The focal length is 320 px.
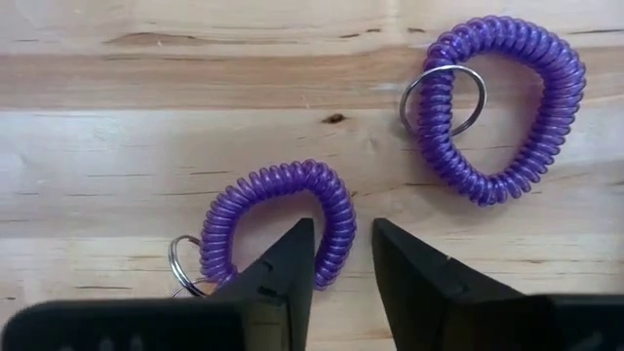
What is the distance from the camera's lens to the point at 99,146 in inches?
4.18

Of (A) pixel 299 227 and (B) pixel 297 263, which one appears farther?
(A) pixel 299 227

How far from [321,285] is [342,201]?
31 mm

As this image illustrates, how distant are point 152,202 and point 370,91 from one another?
0.084 metres

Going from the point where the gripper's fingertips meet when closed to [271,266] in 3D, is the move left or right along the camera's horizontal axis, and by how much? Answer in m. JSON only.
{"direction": "left", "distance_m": 0.021}

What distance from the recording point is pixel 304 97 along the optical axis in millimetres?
102

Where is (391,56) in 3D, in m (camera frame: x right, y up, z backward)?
(0.023, 0.038, -0.099)

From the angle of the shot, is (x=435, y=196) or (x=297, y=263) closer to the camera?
(x=297, y=263)

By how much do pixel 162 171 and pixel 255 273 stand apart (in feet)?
0.205

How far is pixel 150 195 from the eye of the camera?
0.111 meters

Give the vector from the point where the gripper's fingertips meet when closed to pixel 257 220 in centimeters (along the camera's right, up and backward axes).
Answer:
(-3.1, 0.3, 0.0)

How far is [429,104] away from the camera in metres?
0.096

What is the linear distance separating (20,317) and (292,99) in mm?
83

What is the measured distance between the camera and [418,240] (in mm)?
87

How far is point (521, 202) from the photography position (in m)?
0.113

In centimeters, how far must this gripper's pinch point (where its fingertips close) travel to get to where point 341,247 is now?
0.7

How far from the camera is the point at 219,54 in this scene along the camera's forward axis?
99 mm

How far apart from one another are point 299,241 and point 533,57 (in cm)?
8.6

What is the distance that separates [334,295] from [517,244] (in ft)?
0.233

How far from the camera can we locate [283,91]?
101mm

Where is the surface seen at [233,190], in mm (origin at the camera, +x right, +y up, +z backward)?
(-27, -4, -100)

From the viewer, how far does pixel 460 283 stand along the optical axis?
2.52 inches

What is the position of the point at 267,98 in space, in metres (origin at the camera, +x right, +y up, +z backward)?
(-0.016, 0.025, -0.102)

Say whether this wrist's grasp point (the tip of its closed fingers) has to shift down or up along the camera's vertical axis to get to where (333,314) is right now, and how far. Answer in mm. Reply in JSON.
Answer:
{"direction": "down", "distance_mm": 35}
